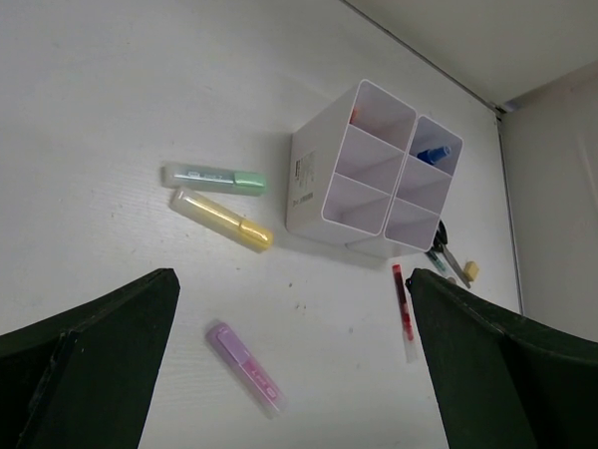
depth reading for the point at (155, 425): 34.5 cm
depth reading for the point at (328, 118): 45.7 cm
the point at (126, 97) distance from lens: 40.1 cm
